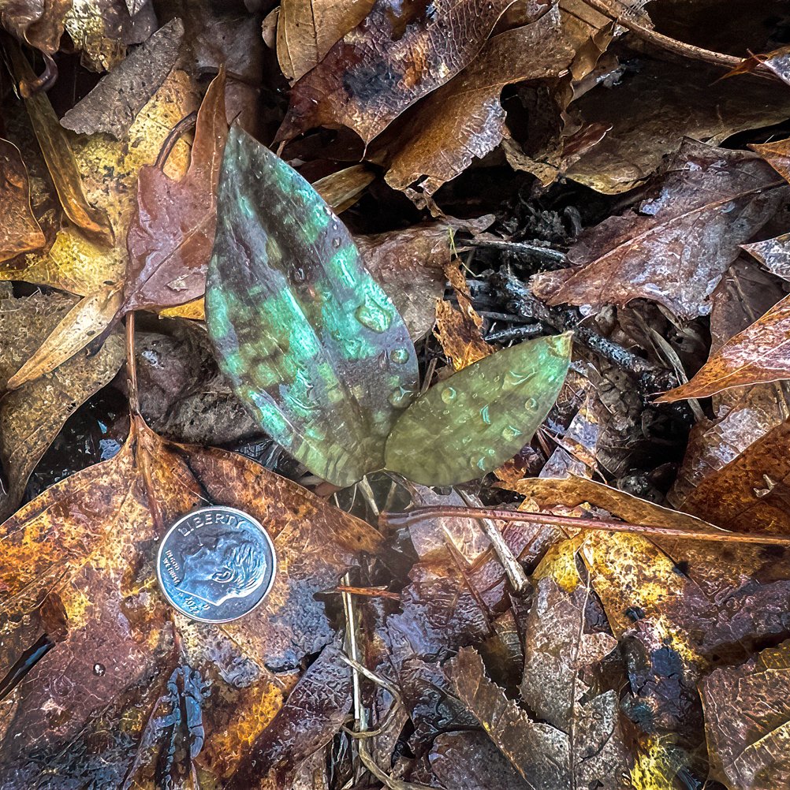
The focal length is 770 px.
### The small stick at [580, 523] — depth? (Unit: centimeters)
around 12.2 cm

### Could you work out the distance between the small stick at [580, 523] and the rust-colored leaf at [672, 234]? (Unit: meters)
around 0.049 m

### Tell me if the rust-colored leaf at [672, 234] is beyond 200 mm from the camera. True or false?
false

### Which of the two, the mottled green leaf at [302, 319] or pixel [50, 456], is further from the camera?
pixel [50, 456]

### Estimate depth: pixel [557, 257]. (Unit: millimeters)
around 130 mm

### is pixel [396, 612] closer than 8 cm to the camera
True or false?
false

